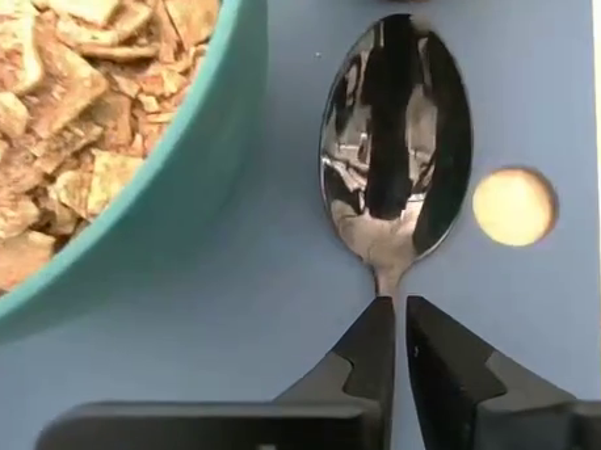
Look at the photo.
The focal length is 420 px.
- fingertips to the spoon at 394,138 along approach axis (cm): 2
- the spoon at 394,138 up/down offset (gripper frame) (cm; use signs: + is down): -4
